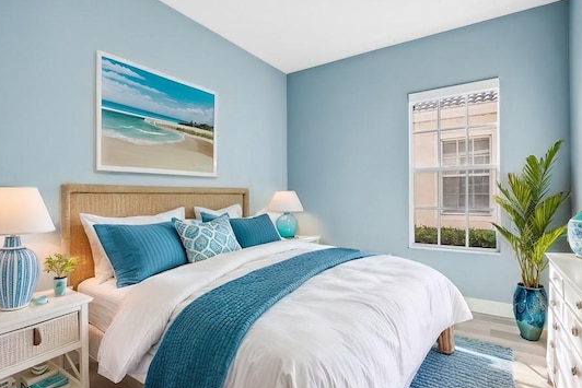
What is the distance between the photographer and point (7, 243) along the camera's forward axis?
1.67 m

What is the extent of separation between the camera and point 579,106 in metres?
2.44

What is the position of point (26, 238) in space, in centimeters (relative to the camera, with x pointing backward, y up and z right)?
(-204, -28, -166)

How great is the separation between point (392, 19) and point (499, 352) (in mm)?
3041

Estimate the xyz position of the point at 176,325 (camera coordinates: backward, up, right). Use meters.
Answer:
(-1.46, -0.60, -0.52)

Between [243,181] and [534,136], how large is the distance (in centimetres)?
297

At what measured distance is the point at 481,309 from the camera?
311 centimetres

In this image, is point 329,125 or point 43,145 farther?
point 329,125

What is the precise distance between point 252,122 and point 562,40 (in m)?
3.13

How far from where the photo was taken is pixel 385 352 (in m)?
1.35

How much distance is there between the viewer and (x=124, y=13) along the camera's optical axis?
258 centimetres

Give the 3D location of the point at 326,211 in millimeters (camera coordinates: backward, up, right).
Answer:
(-4168, -231, 472)

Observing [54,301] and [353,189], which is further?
[353,189]

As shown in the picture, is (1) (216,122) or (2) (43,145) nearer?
(2) (43,145)

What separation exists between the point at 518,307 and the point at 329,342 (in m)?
2.28

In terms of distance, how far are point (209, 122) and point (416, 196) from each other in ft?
8.00

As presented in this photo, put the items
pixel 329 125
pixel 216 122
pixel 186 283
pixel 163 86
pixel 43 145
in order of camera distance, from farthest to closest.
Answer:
pixel 329 125
pixel 216 122
pixel 163 86
pixel 43 145
pixel 186 283

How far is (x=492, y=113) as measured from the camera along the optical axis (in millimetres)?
3987

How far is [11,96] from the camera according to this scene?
199 cm

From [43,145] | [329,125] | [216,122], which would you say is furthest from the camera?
[329,125]

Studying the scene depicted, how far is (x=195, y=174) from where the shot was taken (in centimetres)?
314

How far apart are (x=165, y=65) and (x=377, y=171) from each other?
2.49 metres

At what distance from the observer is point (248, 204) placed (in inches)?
148
